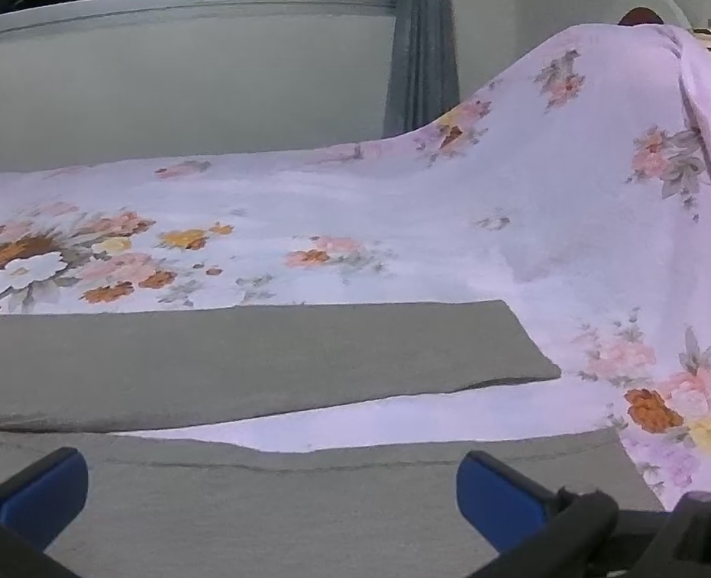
[request] whats closer to the camera the surface at column 378, row 10 or the surface at column 335, row 220
[reply] The surface at column 335, row 220
[request] How much more remote from the camera is the surface at column 439, row 48 than the surface at column 617, row 27 (centimetres)?
[reply] ~122.9 cm
[request] Give me the range from the camera to the surface at column 169, row 513. Report lengths in centimetres.
[reply] ~34.2 cm
[request] Which one is more in the foreground, the surface at column 685, row 265 or the surface at column 550, row 74?
[reply] The surface at column 685, row 265
[request] Find the real distance, not the image one, between the surface at column 617, row 27 and the surface at column 378, row 10. Report lengths in centimetres.
[reply] ~145.3 cm
[request] Please give distance of the surface at column 335, row 220 from the surface at column 439, row 48. Report lengths in centimetres.
[reply] ~138.4 cm
